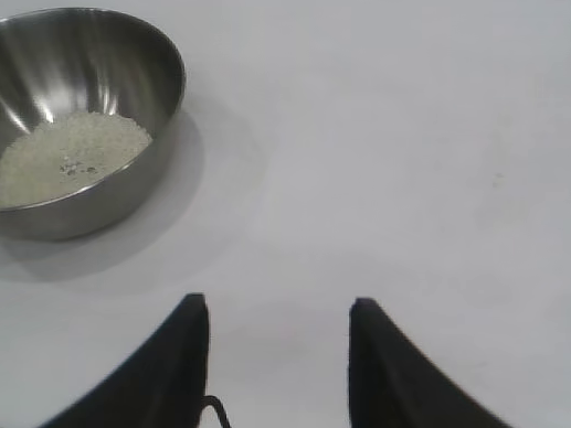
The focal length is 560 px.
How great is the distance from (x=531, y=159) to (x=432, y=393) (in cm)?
38.5

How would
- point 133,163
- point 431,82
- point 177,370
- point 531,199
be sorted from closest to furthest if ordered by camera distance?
point 177,370, point 133,163, point 531,199, point 431,82

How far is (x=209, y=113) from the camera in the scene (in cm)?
47.5

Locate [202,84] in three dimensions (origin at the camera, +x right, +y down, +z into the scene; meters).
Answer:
(-0.073, -0.115, 0.497)

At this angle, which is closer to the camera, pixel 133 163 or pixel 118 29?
pixel 133 163

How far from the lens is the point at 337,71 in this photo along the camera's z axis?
50.1cm

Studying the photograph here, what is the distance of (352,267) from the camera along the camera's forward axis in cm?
37.6

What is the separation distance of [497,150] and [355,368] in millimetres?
363

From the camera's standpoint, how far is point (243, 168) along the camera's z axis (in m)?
0.434

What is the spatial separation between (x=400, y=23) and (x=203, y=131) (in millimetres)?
226

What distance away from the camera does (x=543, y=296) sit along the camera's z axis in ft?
1.177

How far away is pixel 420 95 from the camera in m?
0.476

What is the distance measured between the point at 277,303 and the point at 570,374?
0.567 feet

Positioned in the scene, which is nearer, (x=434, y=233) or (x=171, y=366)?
(x=171, y=366)

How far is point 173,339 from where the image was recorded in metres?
0.097

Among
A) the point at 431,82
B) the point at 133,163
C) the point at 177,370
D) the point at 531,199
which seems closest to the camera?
the point at 177,370

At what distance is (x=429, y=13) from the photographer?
54.8 centimetres

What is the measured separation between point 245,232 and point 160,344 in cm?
30.1

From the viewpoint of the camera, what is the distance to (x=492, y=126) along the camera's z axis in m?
0.451

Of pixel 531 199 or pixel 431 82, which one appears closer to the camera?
pixel 531 199

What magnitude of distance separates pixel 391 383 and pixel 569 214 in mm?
355

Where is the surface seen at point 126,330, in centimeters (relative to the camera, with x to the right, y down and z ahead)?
(-9.8, 7.2, 35.4)

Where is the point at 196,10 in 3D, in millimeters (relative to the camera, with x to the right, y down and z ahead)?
(-91, -207, 568)
